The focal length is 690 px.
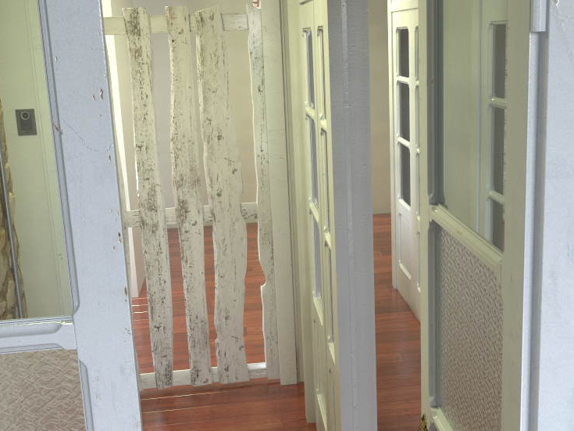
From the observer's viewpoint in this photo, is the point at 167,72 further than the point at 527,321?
Yes

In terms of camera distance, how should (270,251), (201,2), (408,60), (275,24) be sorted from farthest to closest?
(201,2), (408,60), (270,251), (275,24)

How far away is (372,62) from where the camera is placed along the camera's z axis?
713cm

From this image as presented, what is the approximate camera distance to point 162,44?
22.7 ft

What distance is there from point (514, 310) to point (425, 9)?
604 mm

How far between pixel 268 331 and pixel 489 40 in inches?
123

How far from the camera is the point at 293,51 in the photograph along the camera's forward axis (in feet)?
10.3

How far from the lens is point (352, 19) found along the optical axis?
6.41 feet

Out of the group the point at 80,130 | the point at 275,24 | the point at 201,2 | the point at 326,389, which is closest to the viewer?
the point at 80,130

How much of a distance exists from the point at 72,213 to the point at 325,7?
1.35 m

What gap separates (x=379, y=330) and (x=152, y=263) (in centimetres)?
166

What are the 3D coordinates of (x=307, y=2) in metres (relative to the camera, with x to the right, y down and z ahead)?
(0.09, -0.91, 2.92)

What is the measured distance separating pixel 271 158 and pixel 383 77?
3854mm

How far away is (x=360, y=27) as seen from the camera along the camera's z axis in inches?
77.2

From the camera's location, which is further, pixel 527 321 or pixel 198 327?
pixel 198 327

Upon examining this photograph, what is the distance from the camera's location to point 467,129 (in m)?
1.13

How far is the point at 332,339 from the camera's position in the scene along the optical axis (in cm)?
279

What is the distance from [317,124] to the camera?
2677 mm

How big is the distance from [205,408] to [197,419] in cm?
11

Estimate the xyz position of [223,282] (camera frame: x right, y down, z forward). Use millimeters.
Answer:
(-349, 370, 3879)

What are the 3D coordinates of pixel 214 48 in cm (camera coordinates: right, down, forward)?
(-38, -86, 356)

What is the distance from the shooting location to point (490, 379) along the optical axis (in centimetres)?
112
